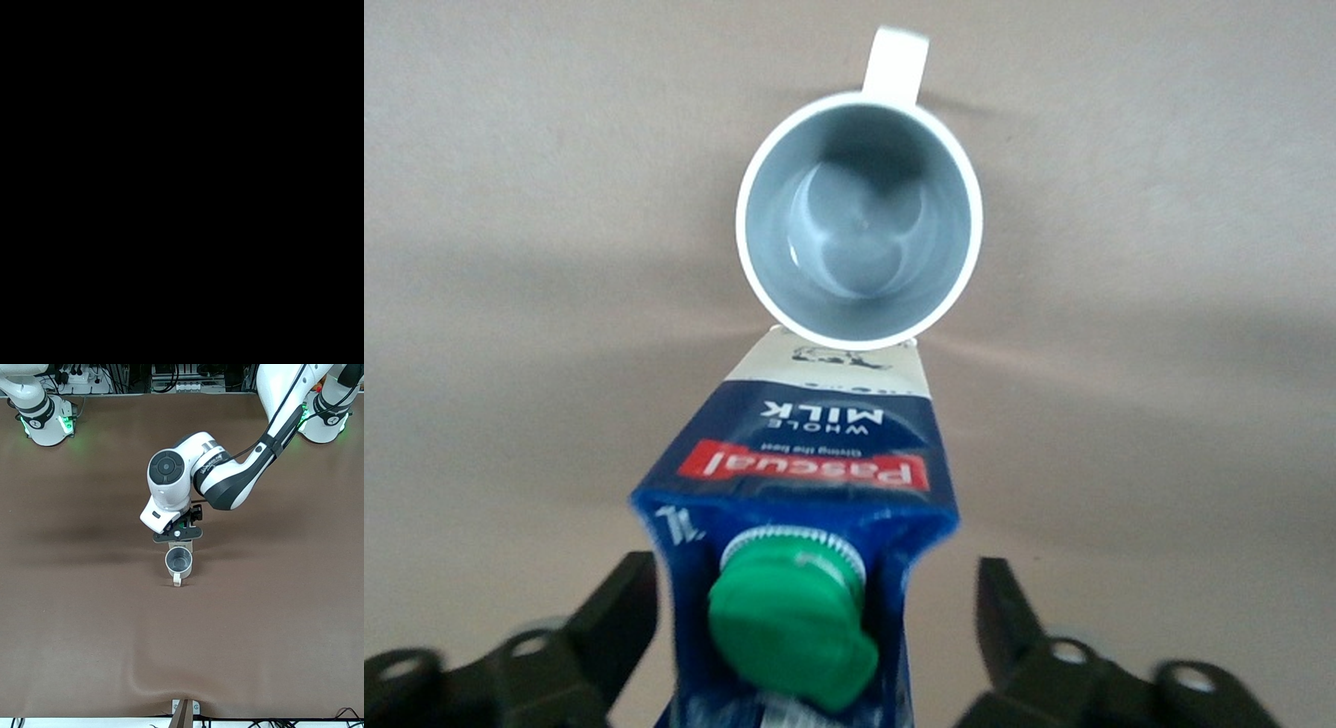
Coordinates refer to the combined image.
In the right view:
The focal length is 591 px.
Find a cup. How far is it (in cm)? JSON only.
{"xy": [860, 235], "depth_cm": 27.4}
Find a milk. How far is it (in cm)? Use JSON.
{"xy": [820, 472], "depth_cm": 12.7}
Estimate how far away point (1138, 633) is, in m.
0.324
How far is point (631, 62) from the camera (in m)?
0.266
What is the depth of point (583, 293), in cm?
29.3
